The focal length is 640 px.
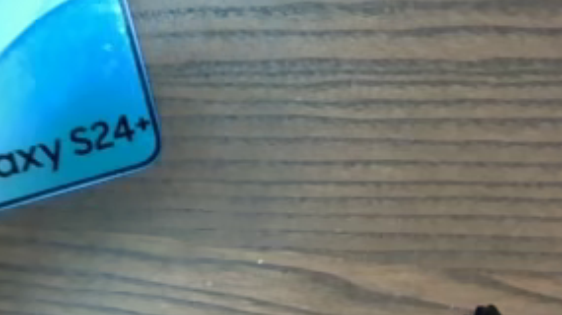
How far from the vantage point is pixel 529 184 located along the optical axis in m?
0.253

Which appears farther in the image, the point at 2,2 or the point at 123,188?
the point at 123,188

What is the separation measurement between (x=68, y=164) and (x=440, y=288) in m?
0.147

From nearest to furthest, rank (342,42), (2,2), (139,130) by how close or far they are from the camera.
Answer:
(2,2), (139,130), (342,42)

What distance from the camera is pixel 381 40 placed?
0.715 feet

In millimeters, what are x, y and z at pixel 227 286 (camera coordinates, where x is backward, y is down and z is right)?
(-228, 45, -19)

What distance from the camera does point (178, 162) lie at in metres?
0.208

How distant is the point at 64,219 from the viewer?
202 millimetres

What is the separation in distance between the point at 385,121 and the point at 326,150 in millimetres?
23

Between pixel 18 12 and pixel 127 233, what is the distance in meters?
0.081

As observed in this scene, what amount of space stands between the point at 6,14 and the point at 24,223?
6.8cm

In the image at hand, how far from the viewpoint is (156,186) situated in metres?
0.208

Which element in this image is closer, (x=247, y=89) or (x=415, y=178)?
(x=247, y=89)

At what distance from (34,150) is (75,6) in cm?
4.5

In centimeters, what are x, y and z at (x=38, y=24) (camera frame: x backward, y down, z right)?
(-17.3, -3.8, -6.9)

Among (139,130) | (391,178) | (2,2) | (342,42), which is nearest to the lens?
(2,2)

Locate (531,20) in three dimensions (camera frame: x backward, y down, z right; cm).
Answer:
(-23.3, -4.7, 8.3)

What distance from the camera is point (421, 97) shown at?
0.750ft

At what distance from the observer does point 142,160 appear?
0.639 ft

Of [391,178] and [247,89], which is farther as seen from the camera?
[391,178]

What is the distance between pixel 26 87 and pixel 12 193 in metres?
0.034

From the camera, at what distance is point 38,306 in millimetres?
208

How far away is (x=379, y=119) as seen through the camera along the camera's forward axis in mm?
226
